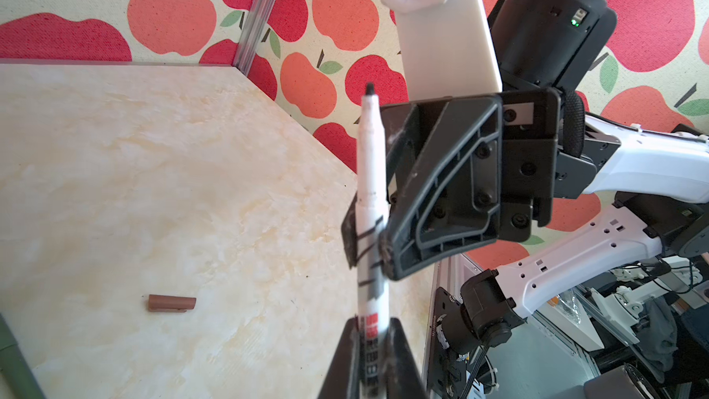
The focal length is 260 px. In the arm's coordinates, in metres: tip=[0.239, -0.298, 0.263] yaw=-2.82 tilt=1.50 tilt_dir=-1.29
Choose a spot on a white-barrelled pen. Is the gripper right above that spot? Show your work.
White-barrelled pen: at (370, 141)
Spot straight below the gripper: below the picture
Gap right in the picture ≈ -0.034 m
Gap up in the picture ≈ 0.019 m
Picture right, in the arm's axes = (cos(yaw), sin(yaw)) = (cos(-2.82), sin(-2.82)) = (-0.949, -0.316)
Picture up, in the arm's axes = (-sin(yaw), cos(yaw)) = (0.316, -0.949)
Move = gap right * picture right + gap up * picture up = -0.034 * (-0.949, -0.316) + 0.019 * (0.316, -0.949) = (0.038, -0.007) m
Target = tip + move = (0.239, -0.298) + (0.038, -0.007) = (0.277, -0.305) m
Length of the move = sqrt(0.038^2 + (-0.007)^2) = 0.039 m
Lined up (within 0.02 m)? 0.039 >= 0.02, so no
